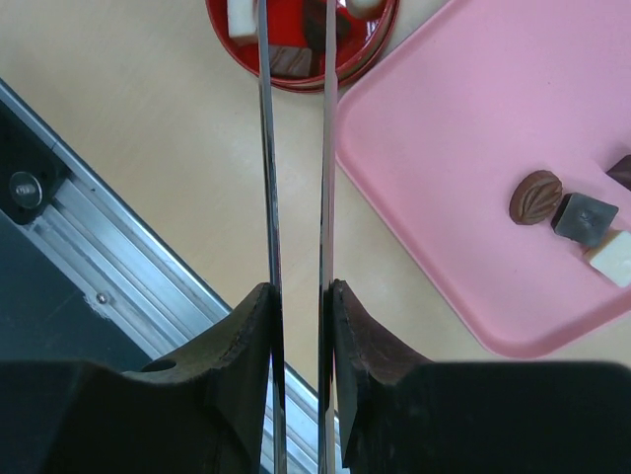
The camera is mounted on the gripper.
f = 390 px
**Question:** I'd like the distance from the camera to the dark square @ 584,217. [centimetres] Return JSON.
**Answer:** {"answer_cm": 22.5}

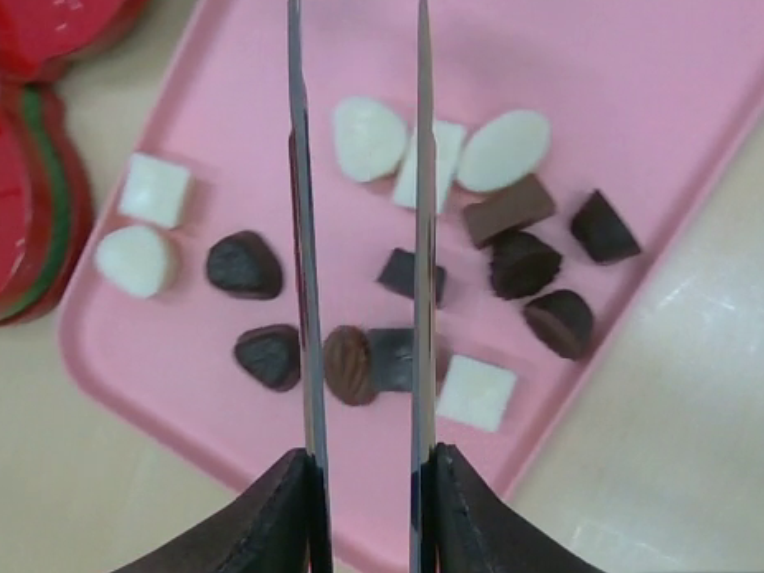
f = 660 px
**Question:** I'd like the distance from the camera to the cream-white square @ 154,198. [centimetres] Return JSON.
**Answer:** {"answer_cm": 28.0}

